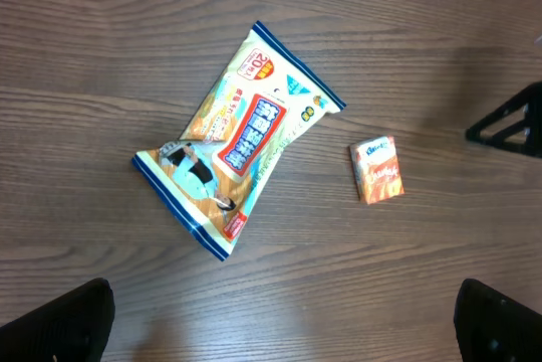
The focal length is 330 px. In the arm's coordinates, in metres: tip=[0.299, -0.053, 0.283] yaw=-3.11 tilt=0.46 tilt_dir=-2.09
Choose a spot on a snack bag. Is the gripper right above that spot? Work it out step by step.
Snack bag: at (207, 171)
Spot straight below the gripper: (216, 200)
Offset right in the picture ≈ -0.008 m
Offset up in the picture ≈ 0.028 m
Picture right, in the arm's axes = (cos(yaw), sin(yaw)) = (cos(-3.11), sin(-3.11)) = (-1.000, -0.032)
Picture up, in the arm's axes = (-sin(yaw), cos(yaw)) = (0.032, -1.000)
Move = offset right · picture right + offset up · picture up = -0.008 · (-1.000, -0.032) + 0.028 · (0.032, -1.000) = (0.009, -0.028) m
Target = tip + move = (0.299, -0.053) + (0.009, -0.028) = (0.308, -0.081) m
Length of the move = √(0.009² + (-0.028)²) = 0.029 m
Lined up (within 0.02 m)? 0.029 ≥ 0.02, so no
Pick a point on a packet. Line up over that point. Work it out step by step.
Packet: at (373, 155)
Spot straight below the gripper: (216, 200)
Offset right in the picture ≈ 0.197 m
Offset up in the picture ≈ 0.048 m
Picture right, in the arm's axes = (cos(yaw), sin(yaw)) = (cos(-3.11), sin(-3.11)) = (-1.000, -0.032)
Picture up, in the arm's axes = (-sin(yaw), cos(yaw)) = (0.032, -1.000)
Move = offset right · picture right + offset up · picture up = 0.197 · (-1.000, -0.032) + 0.048 · (0.032, -1.000) = (-0.195, -0.054) m
Target = tip + move = (0.299, -0.053) + (-0.195, -0.054) = (0.104, -0.107) m
Length of the move = √((-0.195)² + (-0.054)²) = 0.202 m
Lined up already (within 0.02 m)? 0.202 ≥ 0.02, so no
